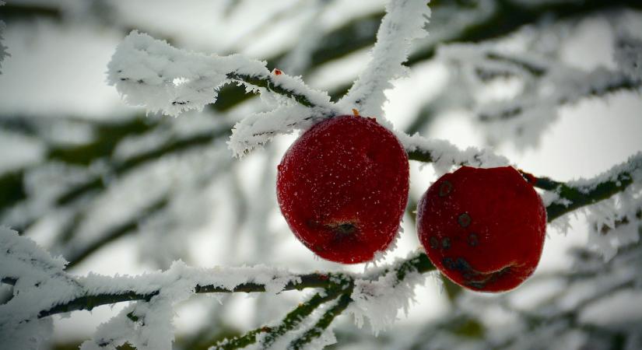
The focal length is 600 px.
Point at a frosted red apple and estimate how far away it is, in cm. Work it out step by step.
Position in the image: (345, 188)
Opposite edges: (338, 261), (349, 115)
Size in pixels = √((349 − 338)² + (261 − 115)²) = 146 px
Real size ≈ 5.3 cm
Depth = focal length × real size / size in pixels = 600 × 5.3 / 146 = 21.8 cm
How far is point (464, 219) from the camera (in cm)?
23.5
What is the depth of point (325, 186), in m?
0.213
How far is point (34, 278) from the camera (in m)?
0.192
